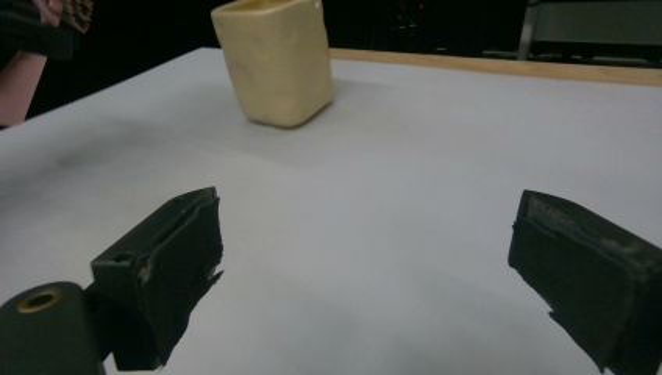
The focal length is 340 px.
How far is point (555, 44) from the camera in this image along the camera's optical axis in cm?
149.1

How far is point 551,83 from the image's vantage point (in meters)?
0.339

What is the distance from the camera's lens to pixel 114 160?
346mm

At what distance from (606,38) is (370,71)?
4.644 ft

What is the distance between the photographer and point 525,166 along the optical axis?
24.6 centimetres

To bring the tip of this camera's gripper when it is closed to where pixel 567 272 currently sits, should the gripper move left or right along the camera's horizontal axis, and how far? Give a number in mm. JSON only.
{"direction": "right", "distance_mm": 42}

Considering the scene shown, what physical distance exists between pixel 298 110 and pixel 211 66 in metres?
0.304

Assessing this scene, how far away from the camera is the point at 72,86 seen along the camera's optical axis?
1015 millimetres

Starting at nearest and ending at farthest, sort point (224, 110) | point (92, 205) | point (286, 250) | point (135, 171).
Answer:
point (286, 250) < point (92, 205) < point (135, 171) < point (224, 110)

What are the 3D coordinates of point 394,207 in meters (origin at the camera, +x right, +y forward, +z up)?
(0.044, 0.234, -0.014)

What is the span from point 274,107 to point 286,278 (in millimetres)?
182

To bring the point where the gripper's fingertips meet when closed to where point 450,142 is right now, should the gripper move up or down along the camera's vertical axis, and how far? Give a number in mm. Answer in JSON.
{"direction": "up", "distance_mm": 43}

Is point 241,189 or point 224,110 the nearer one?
point 241,189

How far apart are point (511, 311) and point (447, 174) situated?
0.112 metres

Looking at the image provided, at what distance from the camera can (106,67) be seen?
1078mm

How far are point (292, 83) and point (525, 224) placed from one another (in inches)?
10.28

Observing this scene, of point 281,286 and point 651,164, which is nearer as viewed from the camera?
point 281,286

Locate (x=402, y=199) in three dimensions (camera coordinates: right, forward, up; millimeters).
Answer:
(50, 238, -9)

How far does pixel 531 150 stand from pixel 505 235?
0.313ft

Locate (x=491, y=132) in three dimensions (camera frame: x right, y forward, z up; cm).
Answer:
(13.7, 28.7, 4.7)

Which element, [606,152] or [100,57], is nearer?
[606,152]

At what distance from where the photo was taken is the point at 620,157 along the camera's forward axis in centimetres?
23.8

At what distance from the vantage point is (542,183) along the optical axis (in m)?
0.229

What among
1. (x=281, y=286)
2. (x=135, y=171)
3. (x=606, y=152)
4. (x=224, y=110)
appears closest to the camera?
(x=281, y=286)

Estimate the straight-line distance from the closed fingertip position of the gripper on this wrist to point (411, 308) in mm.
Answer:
89

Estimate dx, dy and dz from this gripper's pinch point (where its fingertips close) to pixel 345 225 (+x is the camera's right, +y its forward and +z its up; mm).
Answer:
(2, 114, -19)

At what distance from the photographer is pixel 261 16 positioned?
0.272 meters
